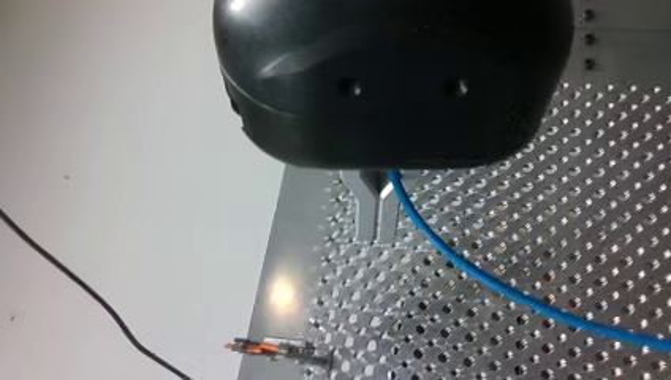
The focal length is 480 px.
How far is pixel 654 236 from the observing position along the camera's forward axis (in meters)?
0.40

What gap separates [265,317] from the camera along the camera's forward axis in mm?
434

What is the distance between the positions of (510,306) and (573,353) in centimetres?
5.8

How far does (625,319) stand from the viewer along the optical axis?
0.39 meters

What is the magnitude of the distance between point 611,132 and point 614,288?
145mm

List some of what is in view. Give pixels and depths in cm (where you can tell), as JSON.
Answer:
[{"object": "blue cable", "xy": [513, 295]}, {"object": "orange clip", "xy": [268, 347], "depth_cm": 26.5}]

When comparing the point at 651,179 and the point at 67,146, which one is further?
the point at 67,146

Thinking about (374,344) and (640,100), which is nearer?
(374,344)

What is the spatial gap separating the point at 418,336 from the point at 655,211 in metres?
0.23

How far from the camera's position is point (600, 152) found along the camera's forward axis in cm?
43.9

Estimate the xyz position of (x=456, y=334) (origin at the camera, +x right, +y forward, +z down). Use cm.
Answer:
(9.7, 40.3, 10.9)

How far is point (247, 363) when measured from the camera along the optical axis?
42.4 centimetres

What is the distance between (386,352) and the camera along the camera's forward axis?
0.41 meters

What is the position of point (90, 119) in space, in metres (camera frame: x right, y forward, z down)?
(-0.304, 0.587, -0.104)

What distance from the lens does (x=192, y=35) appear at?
610mm

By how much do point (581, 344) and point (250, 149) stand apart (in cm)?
36.9

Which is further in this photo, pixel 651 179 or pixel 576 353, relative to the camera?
pixel 651 179

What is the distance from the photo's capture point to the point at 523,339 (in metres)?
0.39
